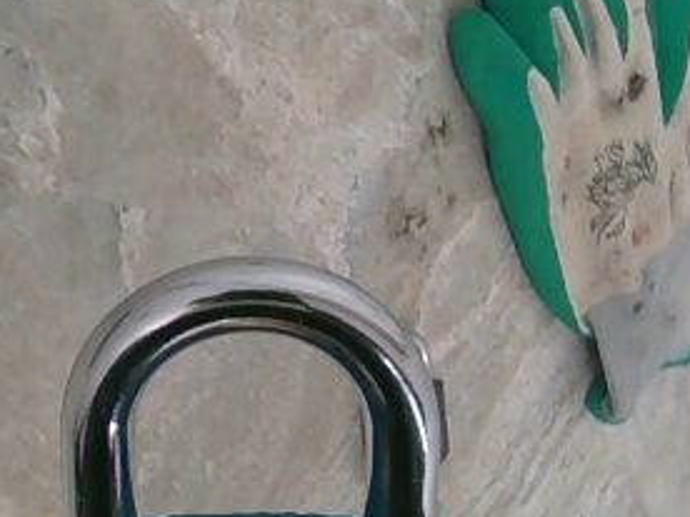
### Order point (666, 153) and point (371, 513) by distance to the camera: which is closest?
point (371, 513)

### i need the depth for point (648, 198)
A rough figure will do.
40 cm

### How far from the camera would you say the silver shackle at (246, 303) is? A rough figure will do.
8 cm

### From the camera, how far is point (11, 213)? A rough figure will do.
23 cm

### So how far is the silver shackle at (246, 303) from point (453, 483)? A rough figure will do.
30 cm

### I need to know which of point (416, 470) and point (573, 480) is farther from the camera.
point (573, 480)

